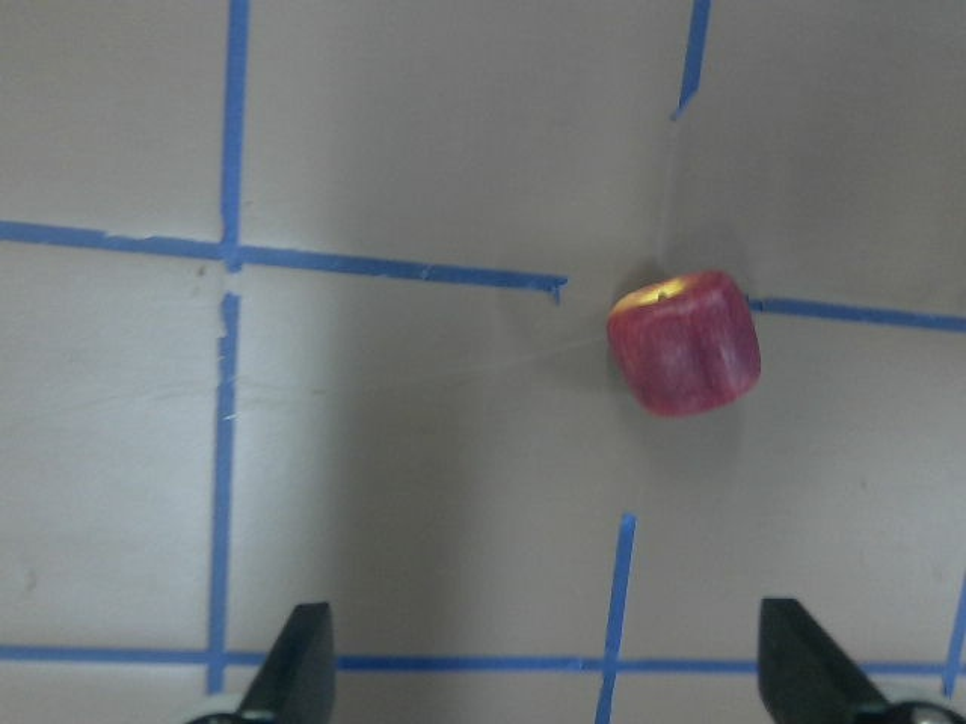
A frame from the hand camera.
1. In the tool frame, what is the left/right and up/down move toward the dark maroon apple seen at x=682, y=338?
right: 84 millimetres and up: 49 millimetres
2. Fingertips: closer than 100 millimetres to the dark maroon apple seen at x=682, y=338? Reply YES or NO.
NO
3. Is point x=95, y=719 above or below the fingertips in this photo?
below
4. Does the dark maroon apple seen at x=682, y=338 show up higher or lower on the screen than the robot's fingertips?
higher
